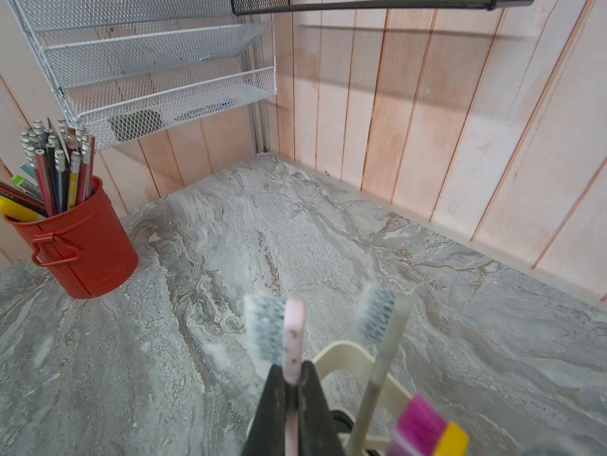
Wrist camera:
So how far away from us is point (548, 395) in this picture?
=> Approximately 25.2 cm
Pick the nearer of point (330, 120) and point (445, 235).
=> Point (445, 235)
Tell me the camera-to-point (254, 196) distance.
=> Approximately 50.7 cm
